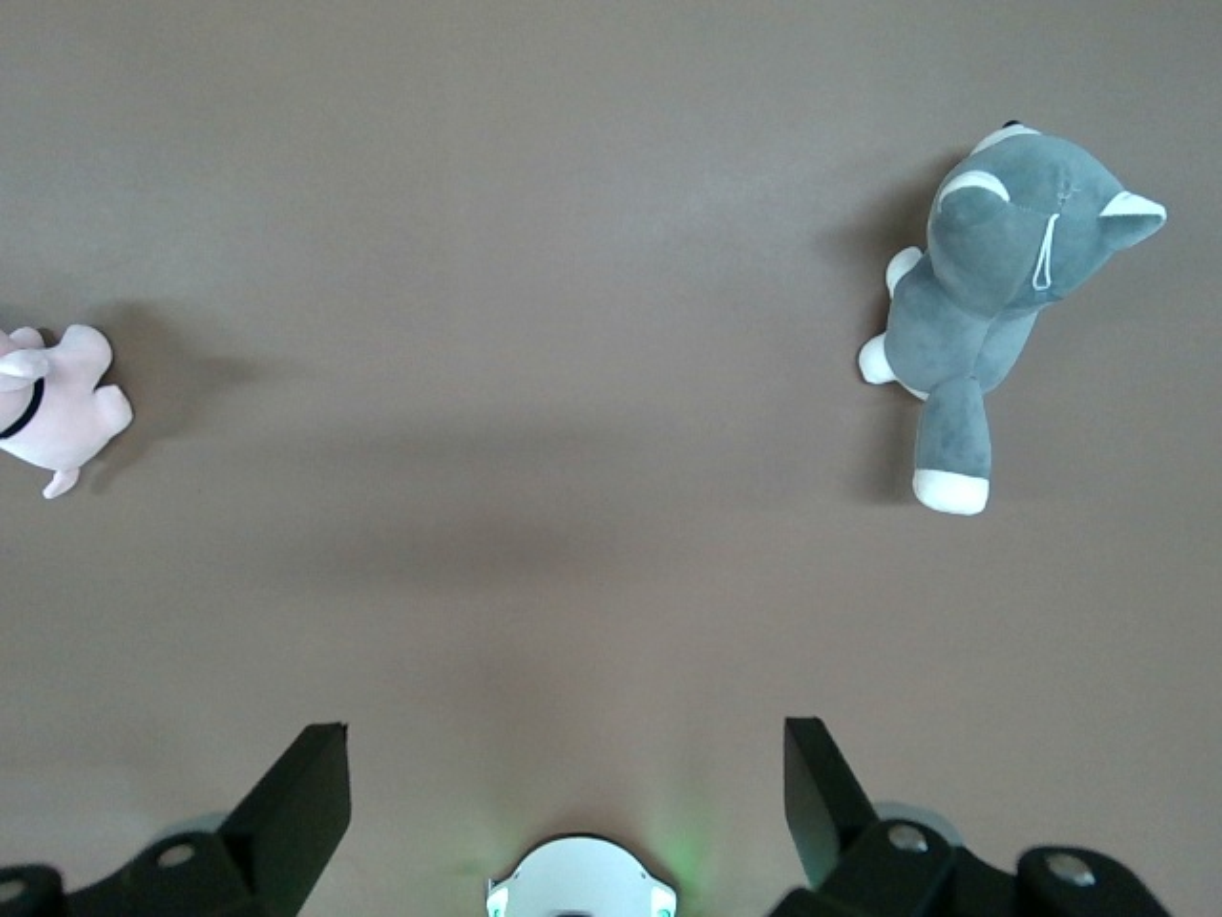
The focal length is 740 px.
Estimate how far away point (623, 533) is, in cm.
65.9
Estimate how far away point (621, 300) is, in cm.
61.5
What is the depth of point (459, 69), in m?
0.58
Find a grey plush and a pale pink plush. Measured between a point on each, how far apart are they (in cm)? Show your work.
Grey plush: at (993, 308), depth ~ 49.9 cm
Pale pink plush: at (56, 402), depth ~ 57.7 cm
Offset in the image plane ~ 70.1 cm
Depth offset = 57.7 - 49.9 = 7.8 cm
Straight-line distance = sqrt(offset in the image plane**2 + depth offset**2) = sqrt(70.1**2 + 7.8**2) = 70.5 cm
